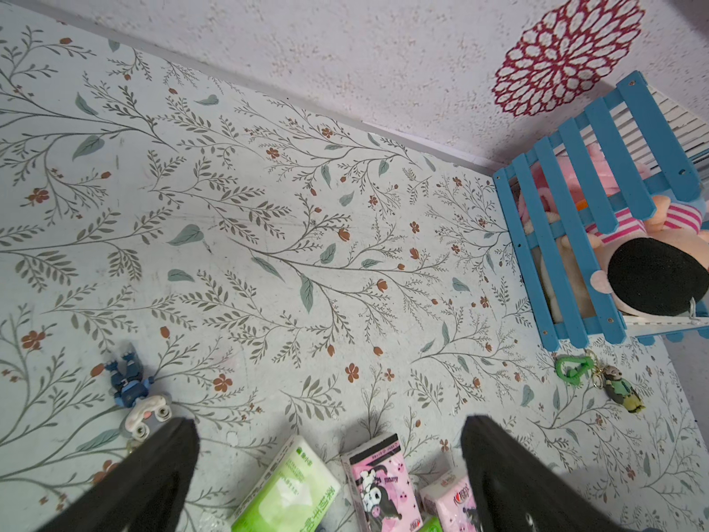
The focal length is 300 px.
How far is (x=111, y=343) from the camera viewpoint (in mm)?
231

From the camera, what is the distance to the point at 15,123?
251 millimetres

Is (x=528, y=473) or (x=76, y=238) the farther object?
(x=76, y=238)

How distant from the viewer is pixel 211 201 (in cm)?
31.0

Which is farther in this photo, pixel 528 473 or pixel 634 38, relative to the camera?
pixel 634 38

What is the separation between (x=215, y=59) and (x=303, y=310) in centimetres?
34.0

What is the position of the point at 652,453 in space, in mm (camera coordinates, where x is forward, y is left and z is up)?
(501, -470, -278)

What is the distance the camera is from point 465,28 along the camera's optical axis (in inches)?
15.27

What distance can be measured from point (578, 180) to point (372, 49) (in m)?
0.341

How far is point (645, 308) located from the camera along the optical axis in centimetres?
39.0

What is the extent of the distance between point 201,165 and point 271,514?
31.5 cm

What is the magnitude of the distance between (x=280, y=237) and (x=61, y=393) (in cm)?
21.6

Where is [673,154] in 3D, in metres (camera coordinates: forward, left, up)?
(0.359, -0.362, 0.119)

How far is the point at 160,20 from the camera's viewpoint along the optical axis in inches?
13.57

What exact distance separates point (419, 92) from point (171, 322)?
0.450 meters

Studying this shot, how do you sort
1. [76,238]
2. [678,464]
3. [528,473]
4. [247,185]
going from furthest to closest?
[678,464], [247,185], [76,238], [528,473]

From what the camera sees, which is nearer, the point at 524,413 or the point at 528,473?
the point at 528,473

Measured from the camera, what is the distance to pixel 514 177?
1.774 feet

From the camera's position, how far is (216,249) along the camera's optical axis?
295 mm

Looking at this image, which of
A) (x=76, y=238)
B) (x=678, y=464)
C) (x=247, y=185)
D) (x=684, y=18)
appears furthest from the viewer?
(x=678, y=464)

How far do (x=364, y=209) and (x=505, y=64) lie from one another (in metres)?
0.286

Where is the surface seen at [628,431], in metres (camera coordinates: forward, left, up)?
(0.492, -0.427, -0.242)

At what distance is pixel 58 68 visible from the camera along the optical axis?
284mm
